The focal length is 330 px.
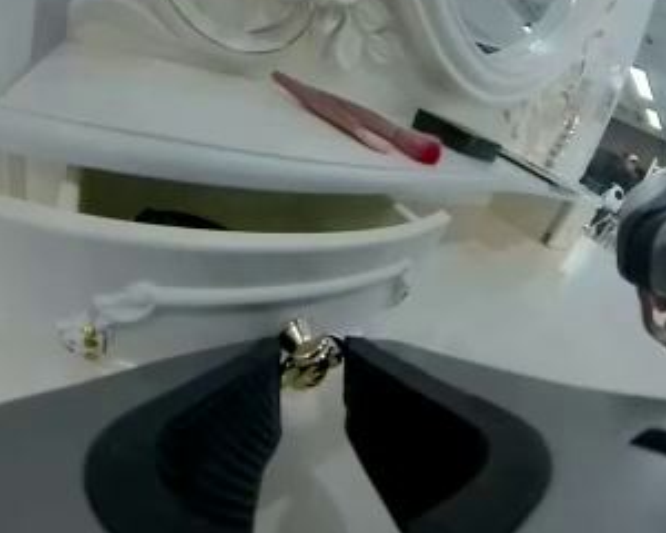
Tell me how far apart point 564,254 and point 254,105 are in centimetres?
52.8

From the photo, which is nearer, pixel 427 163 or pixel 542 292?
pixel 427 163

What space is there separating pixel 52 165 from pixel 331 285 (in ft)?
0.315

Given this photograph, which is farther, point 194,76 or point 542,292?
point 542,292

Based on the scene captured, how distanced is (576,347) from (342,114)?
11.65 inches

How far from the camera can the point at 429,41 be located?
9.41 inches

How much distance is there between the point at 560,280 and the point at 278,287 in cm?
41.2

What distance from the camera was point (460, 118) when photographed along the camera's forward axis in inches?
13.80

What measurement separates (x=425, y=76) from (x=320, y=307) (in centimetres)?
26.3

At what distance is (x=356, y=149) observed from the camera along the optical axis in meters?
0.143

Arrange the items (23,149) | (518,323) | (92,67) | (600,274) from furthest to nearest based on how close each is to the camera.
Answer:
1. (600,274)
2. (518,323)
3. (92,67)
4. (23,149)

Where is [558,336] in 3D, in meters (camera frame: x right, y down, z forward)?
(0.205, 0.072, 0.286)

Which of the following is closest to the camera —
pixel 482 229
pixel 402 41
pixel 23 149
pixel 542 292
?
pixel 23 149

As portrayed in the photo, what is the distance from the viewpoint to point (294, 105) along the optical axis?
17.1 centimetres

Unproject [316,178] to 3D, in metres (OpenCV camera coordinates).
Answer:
(-0.006, -0.030, 0.114)

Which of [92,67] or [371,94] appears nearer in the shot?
[92,67]

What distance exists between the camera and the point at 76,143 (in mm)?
70

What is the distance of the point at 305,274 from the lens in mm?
112

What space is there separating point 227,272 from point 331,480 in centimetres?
9.5

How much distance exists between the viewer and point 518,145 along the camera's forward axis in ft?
1.521

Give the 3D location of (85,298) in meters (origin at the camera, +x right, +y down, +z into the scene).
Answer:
(-0.068, 0.012, 0.082)

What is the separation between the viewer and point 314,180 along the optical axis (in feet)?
0.374

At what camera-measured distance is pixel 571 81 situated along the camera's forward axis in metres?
0.422
